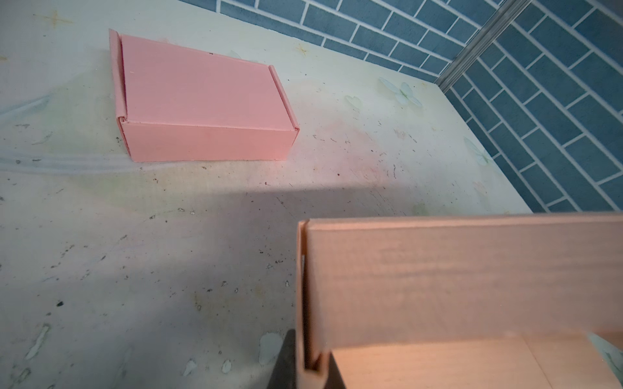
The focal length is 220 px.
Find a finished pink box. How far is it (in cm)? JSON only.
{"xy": [202, 106], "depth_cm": 19.5}
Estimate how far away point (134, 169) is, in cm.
18.9
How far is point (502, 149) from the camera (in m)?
0.579
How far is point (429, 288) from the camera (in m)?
0.065
